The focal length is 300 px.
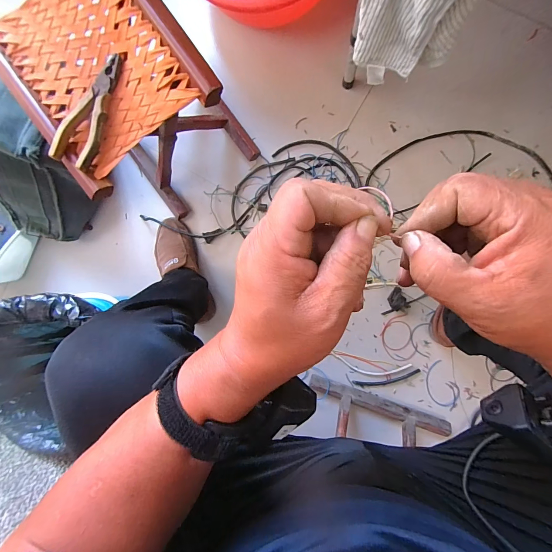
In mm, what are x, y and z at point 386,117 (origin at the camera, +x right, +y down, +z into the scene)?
(240, -343, 644)

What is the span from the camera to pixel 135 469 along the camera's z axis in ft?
0.644

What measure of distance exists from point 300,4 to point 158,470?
75.3cm

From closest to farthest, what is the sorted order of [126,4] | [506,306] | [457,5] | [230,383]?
[506,306] < [230,383] < [457,5] < [126,4]

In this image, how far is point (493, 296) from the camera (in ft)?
0.494

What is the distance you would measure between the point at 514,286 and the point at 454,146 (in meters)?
0.610

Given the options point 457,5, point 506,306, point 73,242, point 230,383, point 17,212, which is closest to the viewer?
point 506,306

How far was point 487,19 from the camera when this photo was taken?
1.912ft

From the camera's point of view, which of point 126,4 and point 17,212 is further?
point 17,212

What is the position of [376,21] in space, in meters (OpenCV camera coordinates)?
(0.128, -0.325, 0.379)

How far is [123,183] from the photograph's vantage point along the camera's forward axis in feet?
2.397

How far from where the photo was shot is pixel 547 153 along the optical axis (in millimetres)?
598

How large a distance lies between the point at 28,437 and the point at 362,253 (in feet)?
2.358

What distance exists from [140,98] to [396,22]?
0.362m

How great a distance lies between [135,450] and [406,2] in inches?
20.62

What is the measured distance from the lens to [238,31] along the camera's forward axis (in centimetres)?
66.0

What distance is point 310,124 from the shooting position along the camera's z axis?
66.6 centimetres

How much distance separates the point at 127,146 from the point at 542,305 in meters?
0.503

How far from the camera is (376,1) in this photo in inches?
13.96

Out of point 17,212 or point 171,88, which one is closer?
point 171,88

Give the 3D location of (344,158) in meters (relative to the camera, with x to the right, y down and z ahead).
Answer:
(0.152, -0.260, 0.658)

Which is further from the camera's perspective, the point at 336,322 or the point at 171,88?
the point at 171,88

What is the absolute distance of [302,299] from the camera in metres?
0.159
